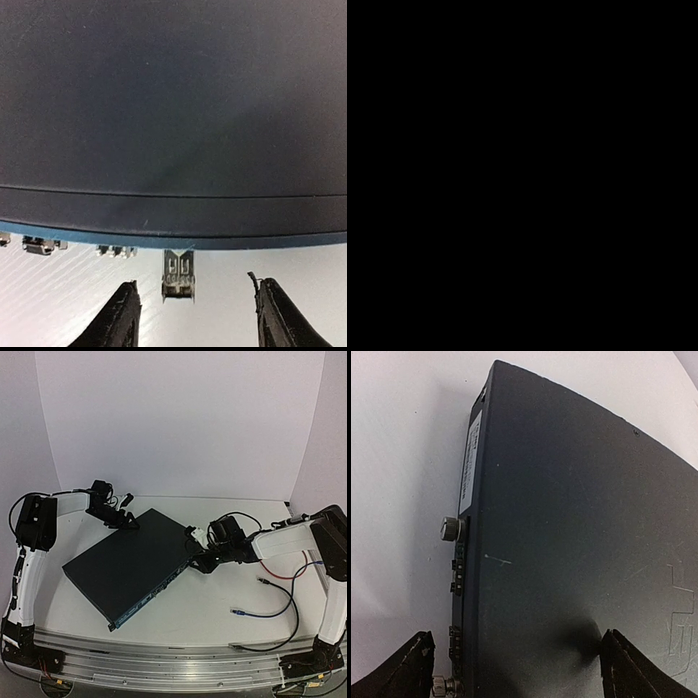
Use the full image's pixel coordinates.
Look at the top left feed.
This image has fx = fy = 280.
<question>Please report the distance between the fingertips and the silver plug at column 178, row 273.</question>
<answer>0.6in.</answer>
